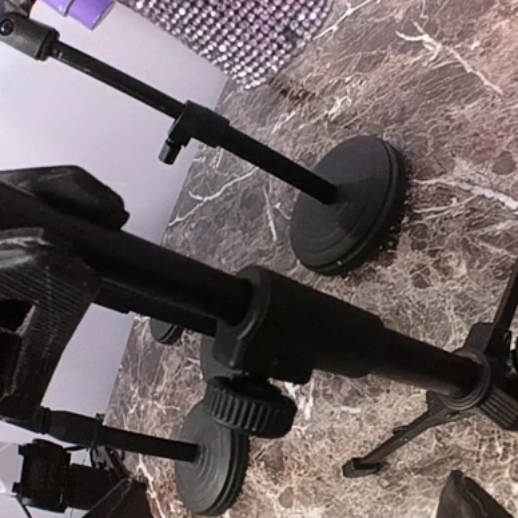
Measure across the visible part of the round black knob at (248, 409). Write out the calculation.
Physical span ≈ 1.3 cm
Edges: (243, 432), (256, 378)
Span in pixels = √((256 - 243)² + (432 - 378)²) = 56 px
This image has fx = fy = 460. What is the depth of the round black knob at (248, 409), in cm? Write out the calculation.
Depth = focal length × physical span / span in pixels = 460 × 1.3 / 56 = 10.7 cm
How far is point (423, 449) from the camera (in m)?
0.22
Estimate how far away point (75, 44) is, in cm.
67.3
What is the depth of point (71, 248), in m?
0.07
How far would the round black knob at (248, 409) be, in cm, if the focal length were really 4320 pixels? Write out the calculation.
Depth = focal length × physical span / span in pixels = 4320 × 1.3 / 56 = 100.3 cm
